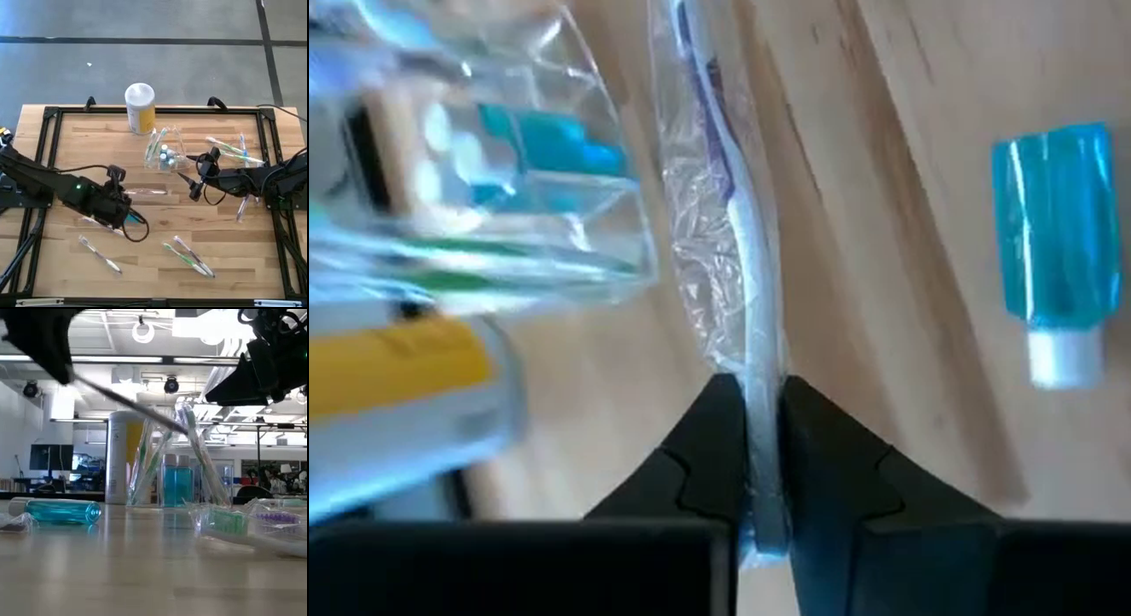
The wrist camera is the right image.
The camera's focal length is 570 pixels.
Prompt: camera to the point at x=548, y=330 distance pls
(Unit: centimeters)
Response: approximately 38.4 centimeters

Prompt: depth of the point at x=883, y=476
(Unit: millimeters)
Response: approximately 68 millimeters

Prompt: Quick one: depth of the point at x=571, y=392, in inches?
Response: approximately 14.8 inches

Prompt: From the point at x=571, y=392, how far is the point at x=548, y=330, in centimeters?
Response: approximately 4.6 centimeters

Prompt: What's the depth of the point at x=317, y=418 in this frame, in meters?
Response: approximately 0.294 meters

